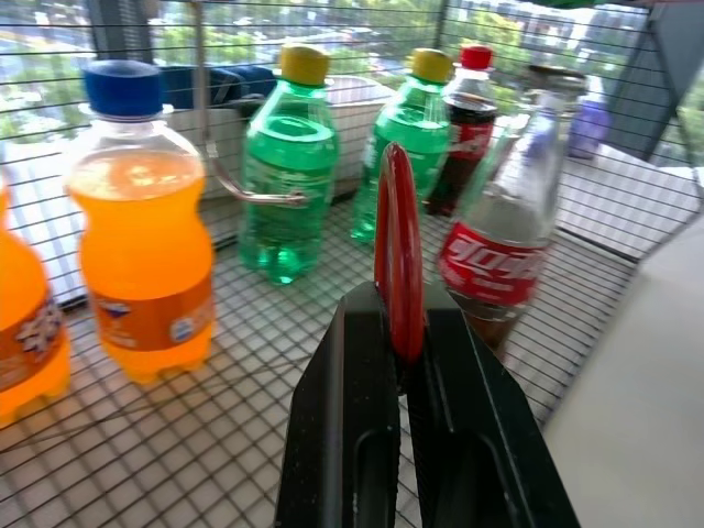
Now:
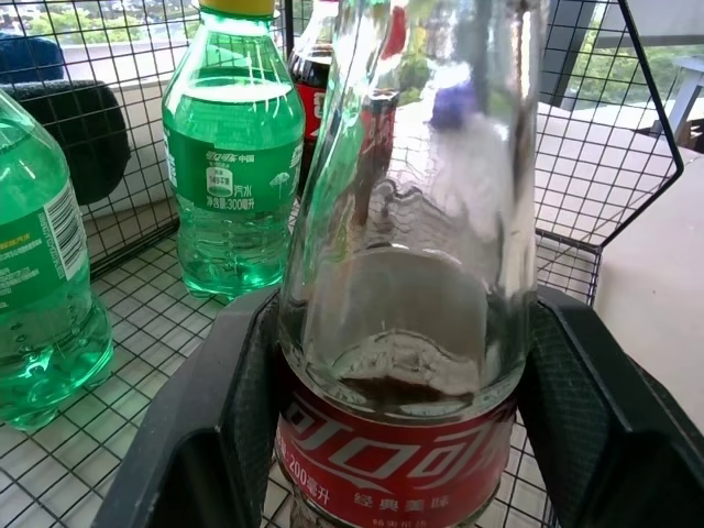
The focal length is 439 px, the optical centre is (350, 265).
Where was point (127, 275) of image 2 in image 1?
hidden
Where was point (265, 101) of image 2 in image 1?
[433, 129]
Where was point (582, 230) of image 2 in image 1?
[629, 246]
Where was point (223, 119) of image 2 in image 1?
[409, 134]
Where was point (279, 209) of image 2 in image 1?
[426, 190]
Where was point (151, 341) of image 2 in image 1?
[332, 258]
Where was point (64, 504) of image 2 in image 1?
[299, 319]
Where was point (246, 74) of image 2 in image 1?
[425, 111]
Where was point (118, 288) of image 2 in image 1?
hidden
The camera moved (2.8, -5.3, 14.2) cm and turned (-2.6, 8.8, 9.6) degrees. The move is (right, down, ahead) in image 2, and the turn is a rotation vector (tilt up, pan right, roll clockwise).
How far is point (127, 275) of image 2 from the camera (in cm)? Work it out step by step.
Match in image 1: hidden, so can't triangulate
Estimated depth ~ 25.6 cm
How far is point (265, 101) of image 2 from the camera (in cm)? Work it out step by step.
Match in image 1: (433, 129)
Lens distortion: small
With the camera's turn undone = (433, 129) rotated by (2.6, -8.8, -9.6) degrees = (340, 102)
Parallax in x = 340 - 265 = 75 px
Pixels from centre = 340 - 350 = -10 px
Depth = (focal length * move right - pixels from centre * move ahead) / parallax = (439 * 2.8 - (-10) * 14.2) / 75 = (1229.2 - (-142)) / 75 = 1371.2 / 75 = 18.3 cm
